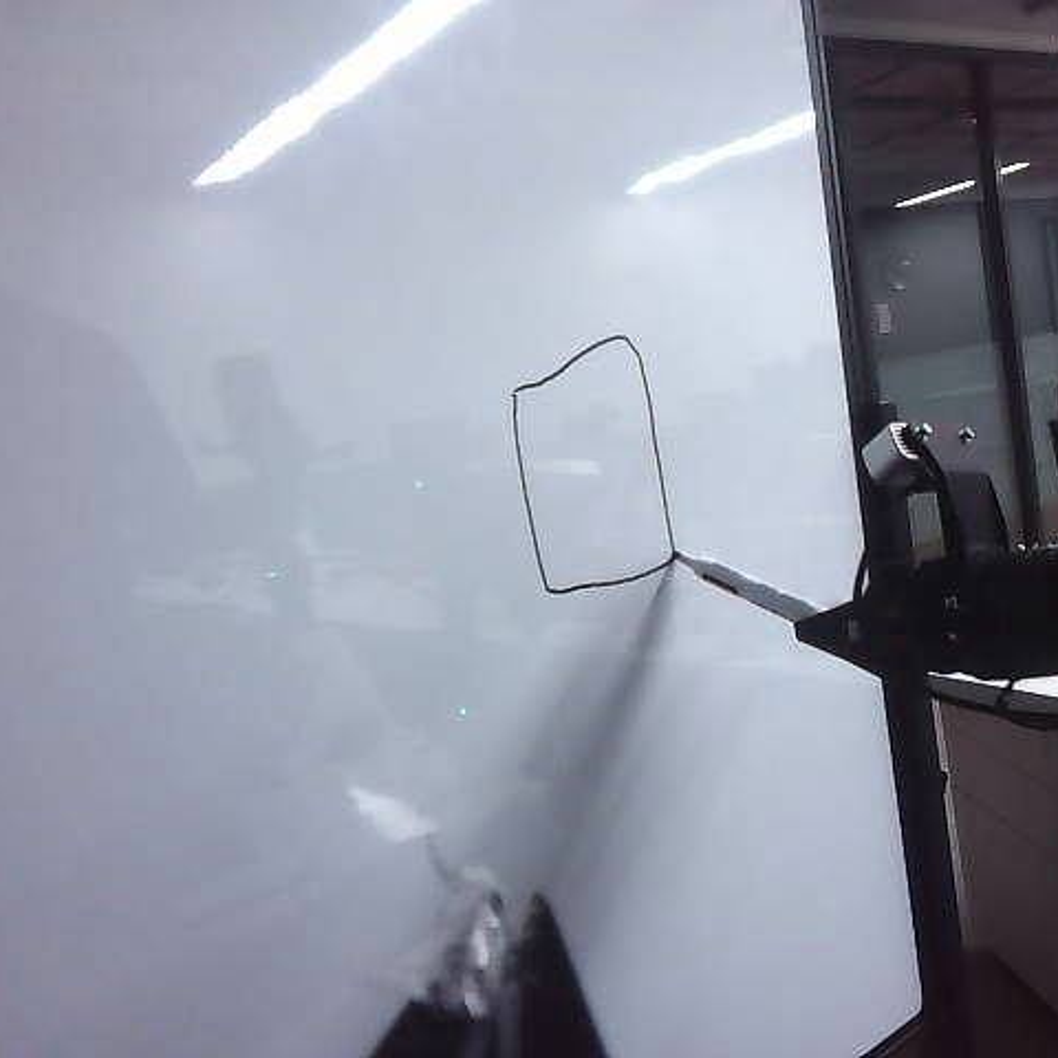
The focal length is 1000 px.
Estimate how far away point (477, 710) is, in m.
0.531
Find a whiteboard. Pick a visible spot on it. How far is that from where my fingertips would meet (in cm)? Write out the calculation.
Where the fingertips would meet: pixel (509, 932), depth ≈ 9.5 cm
Whiteboard: pixel (228, 638), depth ≈ 44.5 cm
Ahead = object depth - fingertip depth = 44.5 - 9.5 = 35.0 cm
Right of the fingertips ≈ -15.9 cm
Down from the fingertips ≈ 0.9 cm
Total distance = √(ahead² + right² + down²) = √(35.0² + (-15.9)² + 0.9²) = 38.5 cm
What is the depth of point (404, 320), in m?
0.496
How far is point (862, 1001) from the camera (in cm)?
74.4
